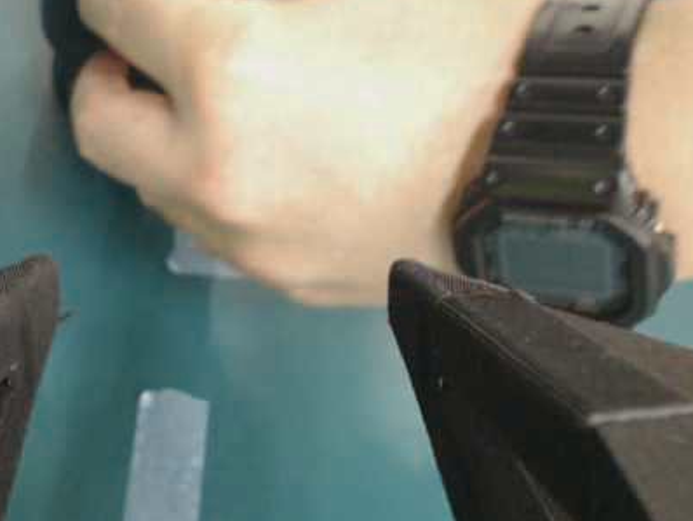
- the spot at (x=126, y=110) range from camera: 26 cm
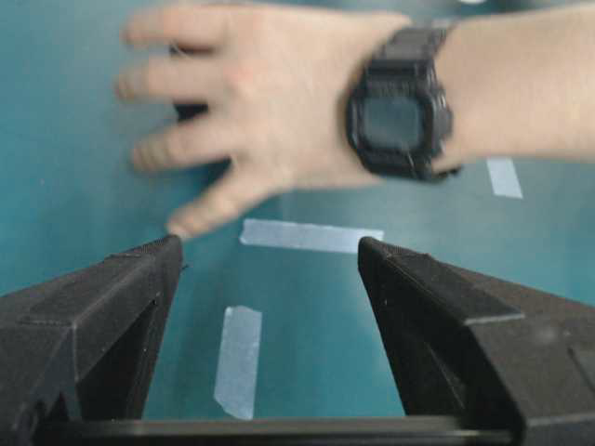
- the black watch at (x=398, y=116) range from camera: 22 cm
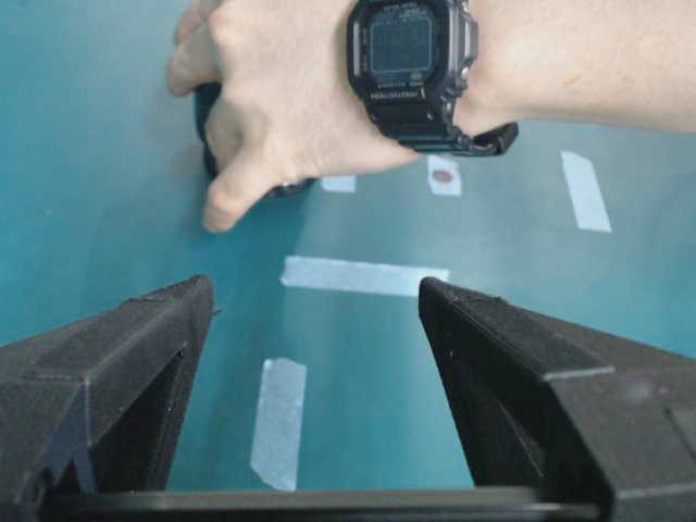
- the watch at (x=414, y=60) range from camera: 21 cm
